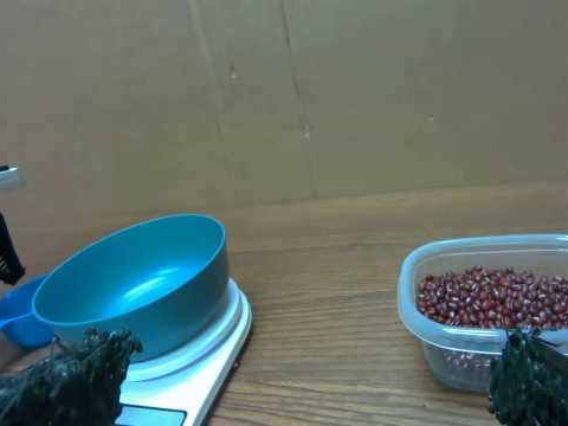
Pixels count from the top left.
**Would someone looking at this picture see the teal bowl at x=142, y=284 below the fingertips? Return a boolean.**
False.

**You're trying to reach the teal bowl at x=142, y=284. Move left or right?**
Left.

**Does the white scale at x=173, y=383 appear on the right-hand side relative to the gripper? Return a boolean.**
False

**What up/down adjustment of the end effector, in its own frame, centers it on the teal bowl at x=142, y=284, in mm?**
Down by 171 mm.

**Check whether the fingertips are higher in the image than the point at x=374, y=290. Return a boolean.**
False.

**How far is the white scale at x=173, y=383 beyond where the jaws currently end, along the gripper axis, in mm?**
150 mm.

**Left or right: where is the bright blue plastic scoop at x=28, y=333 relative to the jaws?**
Left.

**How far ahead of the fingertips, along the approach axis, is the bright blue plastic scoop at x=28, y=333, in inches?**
9.5 in.

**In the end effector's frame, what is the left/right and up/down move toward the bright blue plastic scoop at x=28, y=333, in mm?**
Left by 309 mm; down by 216 mm.

